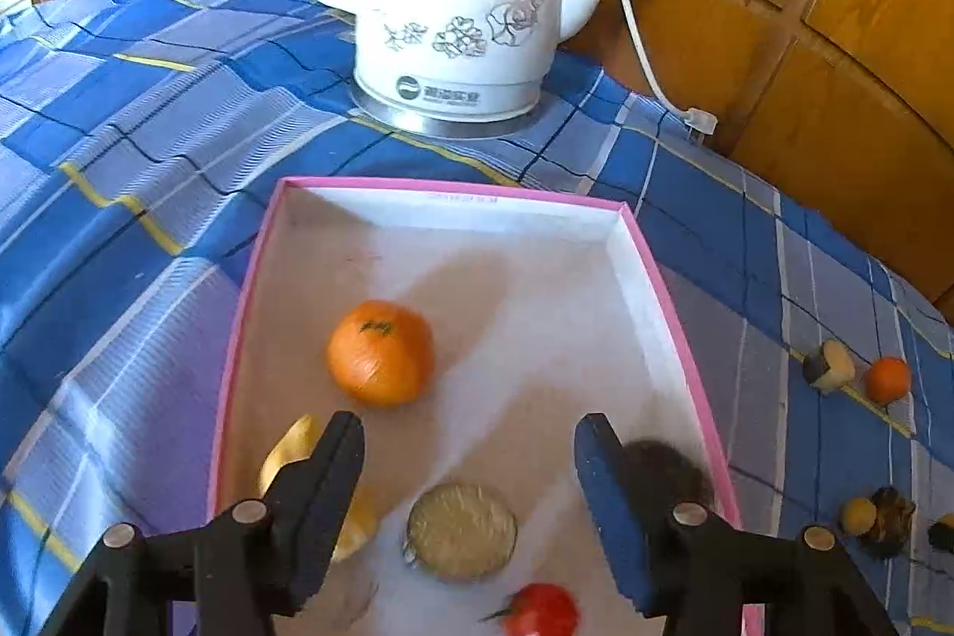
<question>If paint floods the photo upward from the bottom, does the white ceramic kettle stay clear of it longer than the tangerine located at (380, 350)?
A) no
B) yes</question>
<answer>B</answer>
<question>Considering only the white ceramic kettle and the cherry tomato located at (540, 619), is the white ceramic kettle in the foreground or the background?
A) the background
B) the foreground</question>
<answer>A</answer>
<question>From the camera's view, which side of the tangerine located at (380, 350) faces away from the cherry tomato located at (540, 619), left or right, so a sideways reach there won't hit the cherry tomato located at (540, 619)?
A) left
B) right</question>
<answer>A</answer>
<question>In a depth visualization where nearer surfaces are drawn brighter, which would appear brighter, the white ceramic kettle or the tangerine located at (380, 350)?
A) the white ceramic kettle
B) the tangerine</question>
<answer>B</answer>
